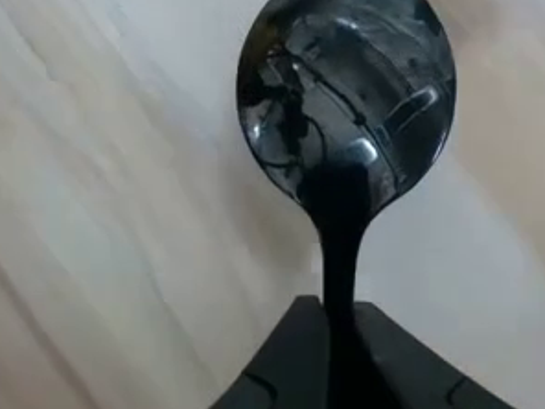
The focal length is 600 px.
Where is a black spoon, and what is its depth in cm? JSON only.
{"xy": [345, 70], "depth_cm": 10.4}
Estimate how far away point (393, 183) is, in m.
0.103
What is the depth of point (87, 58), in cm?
13.5
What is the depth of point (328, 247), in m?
0.104
